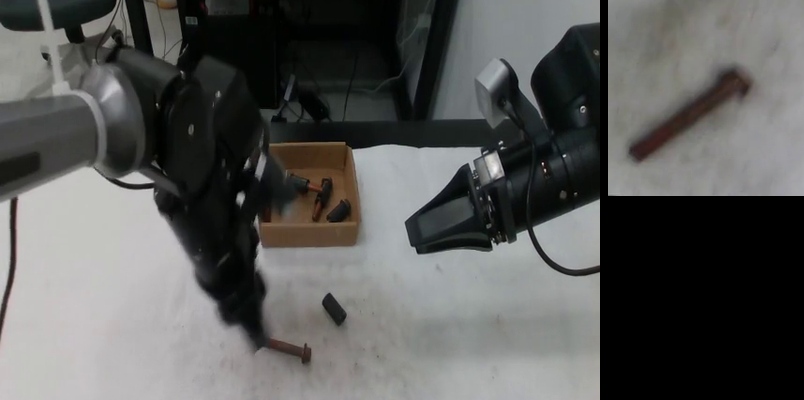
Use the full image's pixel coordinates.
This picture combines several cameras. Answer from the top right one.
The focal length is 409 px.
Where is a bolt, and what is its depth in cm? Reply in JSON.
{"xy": [689, 114], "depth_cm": 23.8}
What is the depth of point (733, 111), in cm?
24.6
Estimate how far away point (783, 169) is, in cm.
24.8
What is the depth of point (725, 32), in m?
0.25
